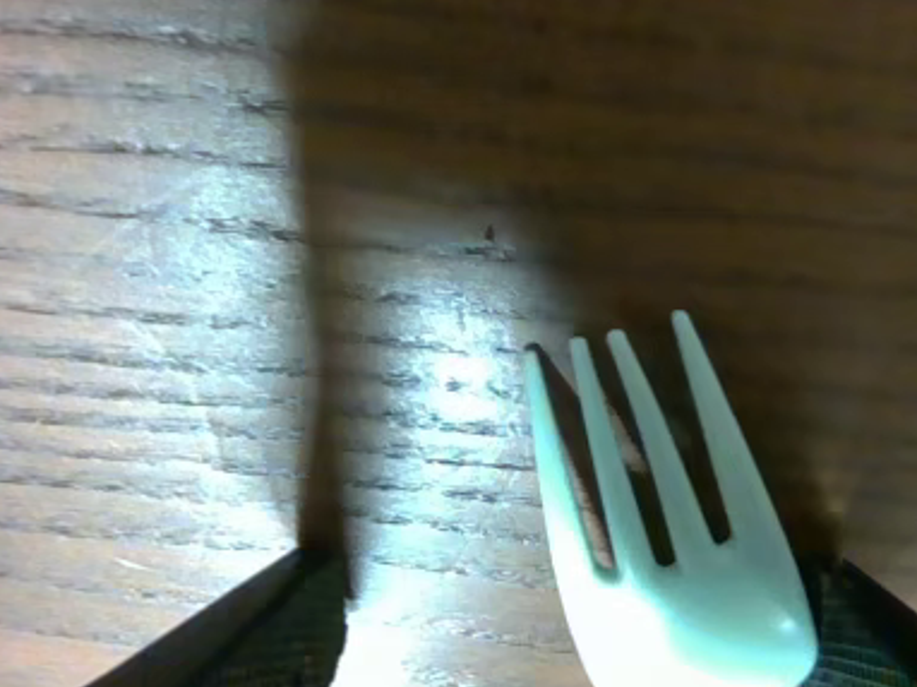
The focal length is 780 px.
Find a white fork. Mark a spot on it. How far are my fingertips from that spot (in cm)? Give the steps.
Where the fingertips would meet: at (565, 612), depth ≈ 9.5 cm
White fork: at (694, 628), depth ≈ 8.2 cm
Forward = object depth - fingertip depth = 8.2 - 9.5 = -1.3 cm
Right of the fingertips ≈ 1.4 cm
Down from the fingertips ≈ -0.3 cm
Distance = sqrt(forward^2 + right^2 + down^2) = sqrt((-1.3)^2 + 1.4^2 + (-0.3)^2) = 1.9 cm
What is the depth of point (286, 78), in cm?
6.6
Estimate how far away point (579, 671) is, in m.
0.105
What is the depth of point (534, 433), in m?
0.084
